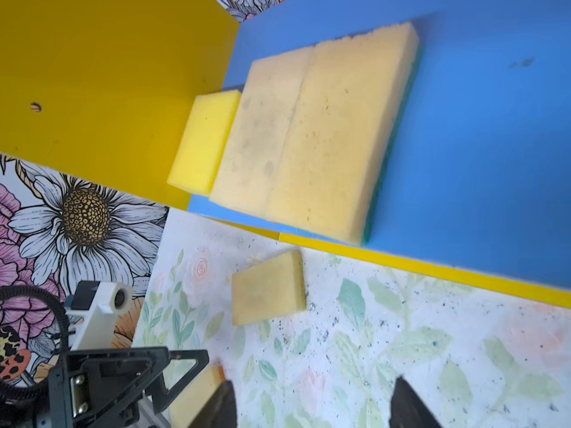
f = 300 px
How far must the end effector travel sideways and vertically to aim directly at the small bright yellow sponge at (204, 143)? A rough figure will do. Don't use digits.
Ninety millimetres left, then thirty-three millimetres up

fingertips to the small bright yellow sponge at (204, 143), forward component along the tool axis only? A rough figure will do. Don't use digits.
One hundred ninety-six millimetres

